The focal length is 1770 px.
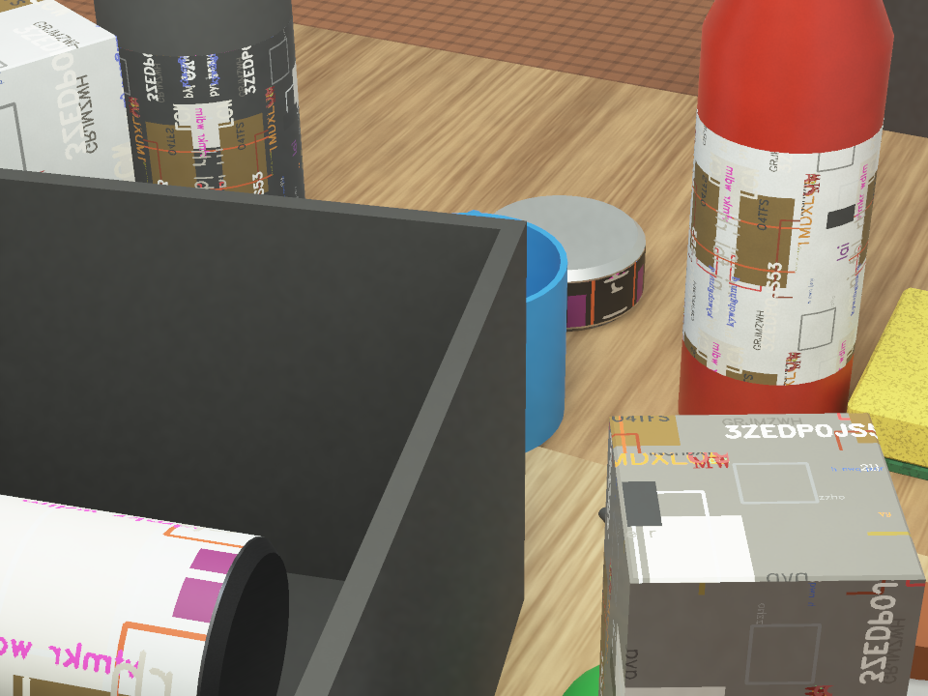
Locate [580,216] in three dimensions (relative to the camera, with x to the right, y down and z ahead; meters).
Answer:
(0.059, -0.067, 0.899)

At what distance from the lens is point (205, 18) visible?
2.495ft

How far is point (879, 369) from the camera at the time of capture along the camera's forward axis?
2.579 feet

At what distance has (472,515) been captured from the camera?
0.571 m

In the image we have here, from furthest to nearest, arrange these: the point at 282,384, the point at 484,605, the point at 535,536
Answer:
1. the point at 535,536
2. the point at 282,384
3. the point at 484,605

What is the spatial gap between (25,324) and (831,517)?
36.4cm

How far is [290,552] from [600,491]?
140 mm

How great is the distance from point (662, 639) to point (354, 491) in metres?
0.286

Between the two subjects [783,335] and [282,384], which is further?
[783,335]

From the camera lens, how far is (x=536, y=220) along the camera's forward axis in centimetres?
89.5

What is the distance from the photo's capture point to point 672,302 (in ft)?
2.935

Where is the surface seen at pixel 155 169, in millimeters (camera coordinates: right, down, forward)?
(-140, -81, 802)

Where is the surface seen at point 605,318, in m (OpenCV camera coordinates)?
(0.069, -0.014, 0.870)

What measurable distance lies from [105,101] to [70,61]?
2.4cm

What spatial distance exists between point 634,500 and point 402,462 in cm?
9.0

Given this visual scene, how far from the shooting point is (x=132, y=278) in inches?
25.63

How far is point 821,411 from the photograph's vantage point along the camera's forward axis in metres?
0.773

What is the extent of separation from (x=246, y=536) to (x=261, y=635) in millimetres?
31

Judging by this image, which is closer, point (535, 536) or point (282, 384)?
point (282, 384)

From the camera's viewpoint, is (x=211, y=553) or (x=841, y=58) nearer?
(x=211, y=553)

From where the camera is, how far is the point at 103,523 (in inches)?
20.65

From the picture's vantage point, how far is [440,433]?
507 mm

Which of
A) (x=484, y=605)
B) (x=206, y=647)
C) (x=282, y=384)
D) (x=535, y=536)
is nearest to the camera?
(x=206, y=647)
